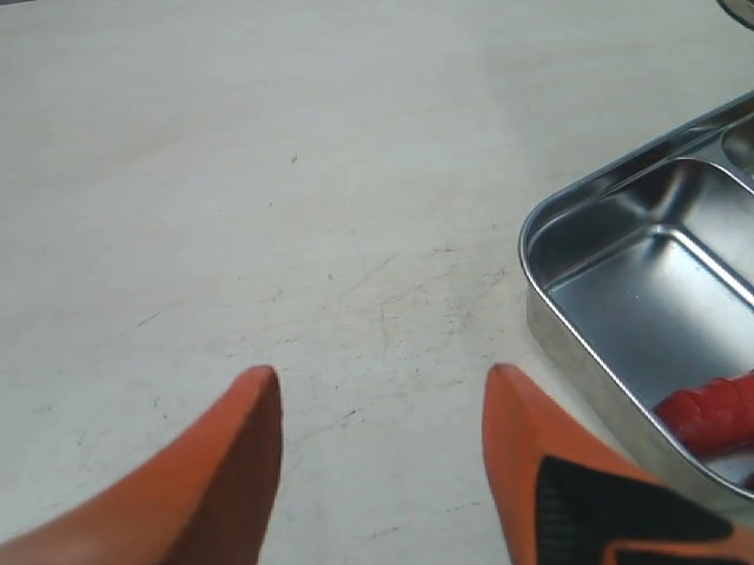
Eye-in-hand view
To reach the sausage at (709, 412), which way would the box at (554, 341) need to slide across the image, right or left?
right
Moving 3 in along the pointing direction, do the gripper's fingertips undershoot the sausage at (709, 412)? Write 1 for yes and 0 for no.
1
